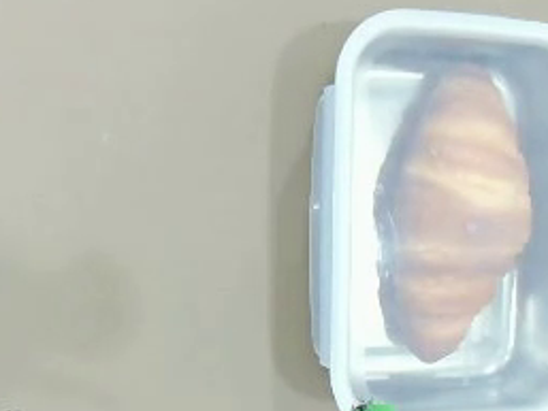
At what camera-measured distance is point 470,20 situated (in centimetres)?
36.3

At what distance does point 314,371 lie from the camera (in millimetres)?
389

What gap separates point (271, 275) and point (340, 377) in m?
0.061

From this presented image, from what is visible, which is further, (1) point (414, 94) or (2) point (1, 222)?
(1) point (414, 94)

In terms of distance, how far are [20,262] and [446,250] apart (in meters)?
0.214

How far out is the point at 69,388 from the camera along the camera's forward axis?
0.366 meters

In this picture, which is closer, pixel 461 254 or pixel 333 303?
pixel 333 303

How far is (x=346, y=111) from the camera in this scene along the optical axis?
0.350 m

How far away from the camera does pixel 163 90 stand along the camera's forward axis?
14.52 inches

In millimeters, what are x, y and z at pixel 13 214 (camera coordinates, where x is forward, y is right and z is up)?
(358, -125, -4)

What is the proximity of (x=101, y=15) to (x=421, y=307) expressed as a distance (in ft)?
0.713

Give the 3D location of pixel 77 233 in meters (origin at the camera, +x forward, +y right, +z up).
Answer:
(0.364, -0.094, -0.013)

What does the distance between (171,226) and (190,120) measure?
5.3cm

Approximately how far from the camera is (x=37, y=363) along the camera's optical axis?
14.27 inches

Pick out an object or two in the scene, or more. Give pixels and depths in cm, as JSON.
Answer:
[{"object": "lidded container", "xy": [463, 222], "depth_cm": 38.8}]

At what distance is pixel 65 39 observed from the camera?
1.179 ft

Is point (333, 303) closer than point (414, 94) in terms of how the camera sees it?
Yes

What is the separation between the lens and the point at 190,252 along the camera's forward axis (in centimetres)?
37.4
